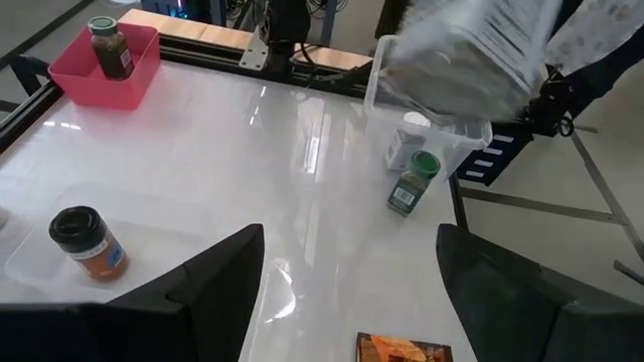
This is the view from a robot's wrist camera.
how far forward along the tool axis is the jar at (x=78, y=231) relative to the finger tips
Approx. 19.1 cm.
Figure out whether the jar at (x=78, y=231) lies left or right of the hand.
Left.
